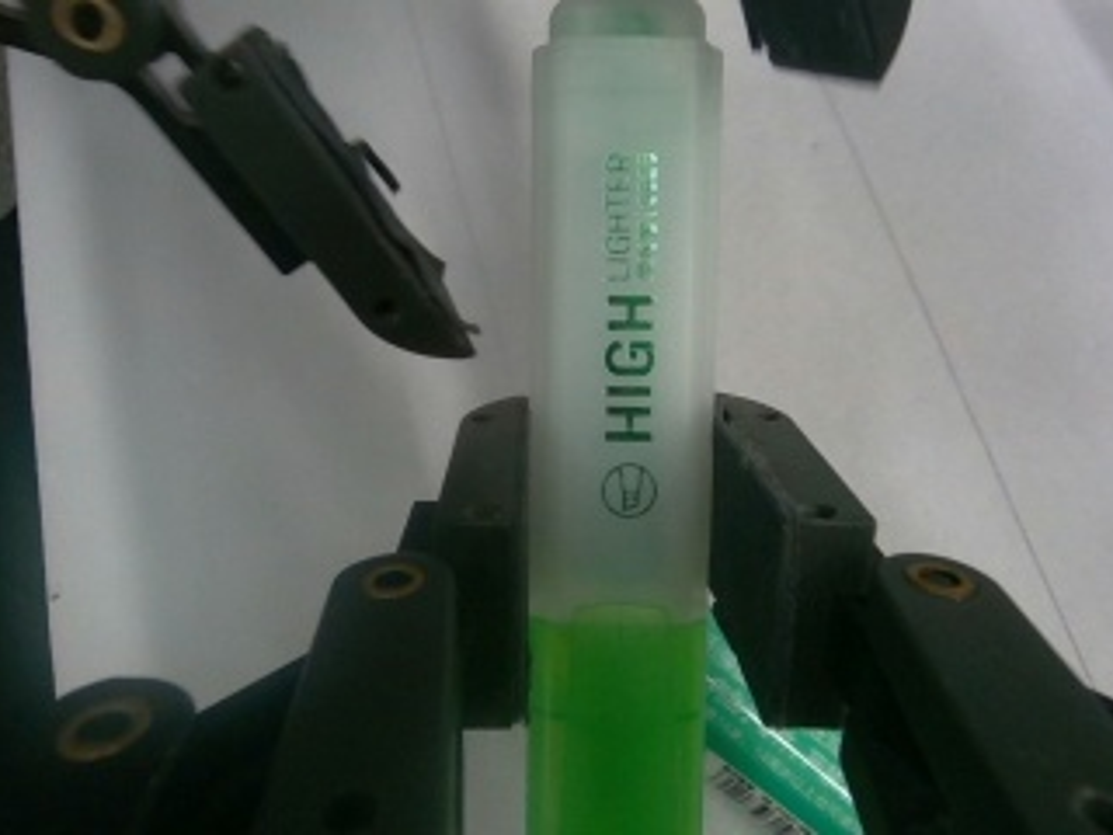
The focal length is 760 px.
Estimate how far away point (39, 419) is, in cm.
17.0
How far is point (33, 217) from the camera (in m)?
0.18
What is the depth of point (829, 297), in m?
0.17
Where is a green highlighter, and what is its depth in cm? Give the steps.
Position in the image: (627, 64)
Edges: (534, 416), (711, 418)
Span in pixels = sqrt((711 - 534)^2 + (418 - 416)^2) = 177 px
Real span ≈ 2.0 cm
Depth = focal length * real span / span in pixels = 760 * 2.0 / 177 = 8.6 cm
